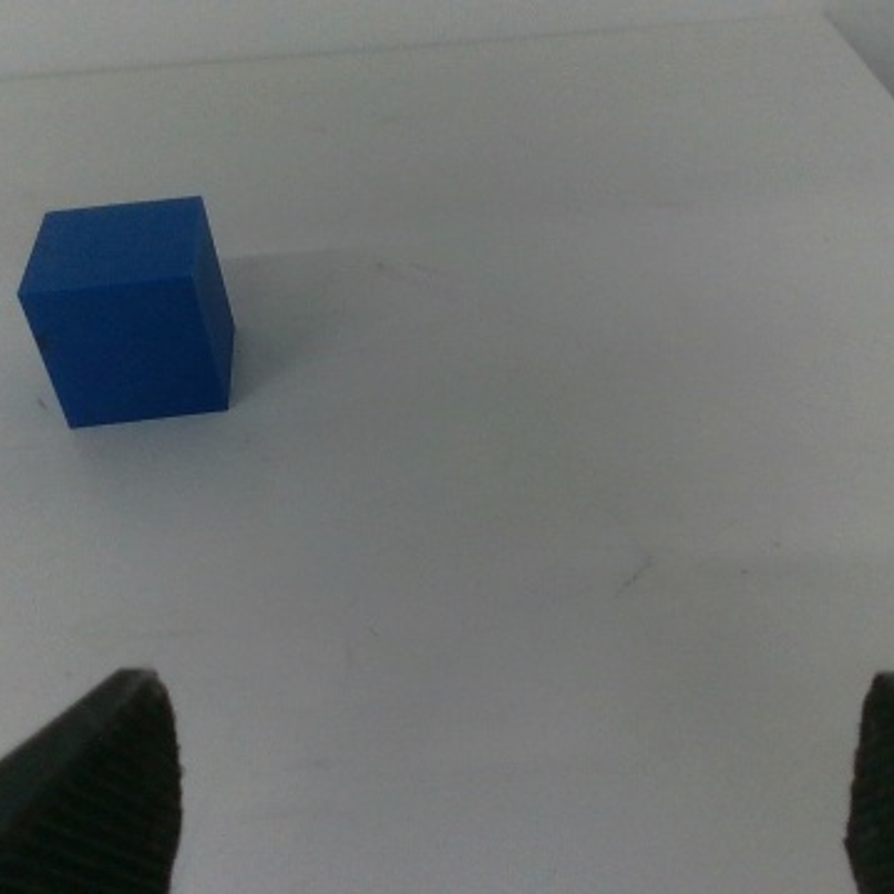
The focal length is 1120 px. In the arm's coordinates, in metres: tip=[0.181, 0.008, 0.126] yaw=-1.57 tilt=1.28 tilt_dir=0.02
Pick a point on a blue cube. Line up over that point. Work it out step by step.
Blue cube: at (130, 316)
Where the gripper would land: below the picture
Offset right in the picture ≈ -0.113 m
Offset up in the picture ≈ 0.220 m
Picture right, in the arm's axes = (cos(yaw), sin(yaw)) = (cos(-1.57), sin(-1.57)) = (0.001, -1.000)
Picture up, in the arm's axes = (-sin(yaw), cos(yaw)) = (1.000, 0.001)
Move = offset right · picture right + offset up · picture up = -0.113 · (0.001, -1.000) + 0.220 · (1.000, 0.001) = (0.220, 0.113) m
Target = tip + move = (0.181, 0.008) + (0.220, 0.113) = (0.401, 0.121) m
Length of the move = √(0.220² + 0.113²) = 0.247 m
Lined up before the move (within 0.02 m)? 0.247 ≥ 0.02, so no
